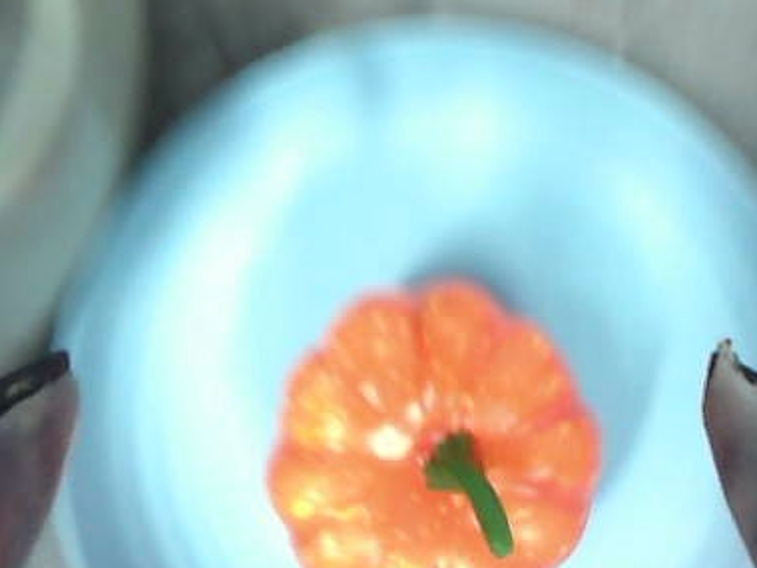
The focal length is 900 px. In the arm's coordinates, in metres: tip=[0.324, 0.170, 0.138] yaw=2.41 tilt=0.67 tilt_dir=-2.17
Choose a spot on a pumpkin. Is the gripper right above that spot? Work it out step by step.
Pumpkin: pixel (431, 457)
Going straight down, the gripper lands at: (423, 407)
Error right in the picture ≈ 0.002 m
Error up in the picture ≈ -0.011 m
Picture right, in the arm's axes = (cos(yaw), sin(yaw)) = (cos(2.41), sin(2.41)) = (-0.744, 0.668)
Picture up, in the arm's axes = (-sin(yaw), cos(yaw)) = (-0.668, -0.744)
Move = error right × picture right + error up × picture up = 0.002 × (-0.744, 0.668) + (-0.011) × (-0.668, -0.744) = (0.006, 0.010) m
Target = tip + move = (0.324, 0.170) + (0.006, 0.010) = (0.330, 0.180) m
Distance to move = √(0.006² + 0.010²) = 0.012 m
Lined up (within 0.02 m)? 0.012 < 0.02, so yes
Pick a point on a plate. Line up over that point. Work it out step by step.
Plate: pixel (439, 166)
Going straight down, the gripper lands at: (423, 407)
Error right in the picture ≈ 0.002 m
Error up in the picture ≈ 0.073 m
Picture right, in the arm's axes = (cos(yaw), sin(yaw)) = (cos(2.41), sin(2.41)) = (-0.744, 0.668)
Picture up, in the arm's axes = (-sin(yaw), cos(yaw)) = (-0.668, -0.744)
Move = error right × picture right + error up × picture up = 0.002 × (-0.744, 0.668) + 0.073 × (-0.668, -0.744) = (-0.050, -0.053) m
Target = tip + move = (0.324, 0.170) + (-0.050, -0.053) = (0.274, 0.117) m
Distance to move = √((-0.050)² + (-0.053)²) = 0.073 m
Lined up before moving (within 0.02 m)? 0.073 ≥ 0.02, so no
